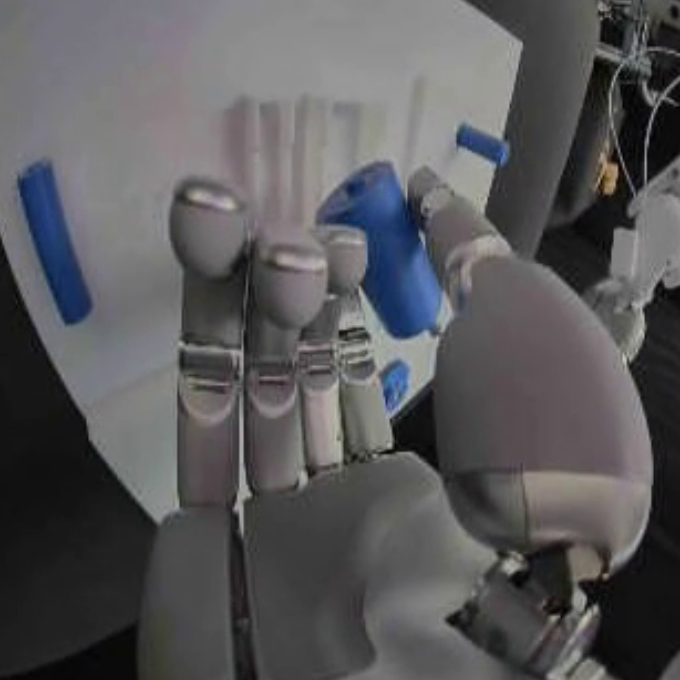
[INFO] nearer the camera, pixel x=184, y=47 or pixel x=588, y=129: pixel x=184, y=47
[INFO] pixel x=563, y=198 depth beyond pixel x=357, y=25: 89.6cm
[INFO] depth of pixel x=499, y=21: 16.4cm
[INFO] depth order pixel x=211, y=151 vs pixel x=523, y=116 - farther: pixel x=523, y=116
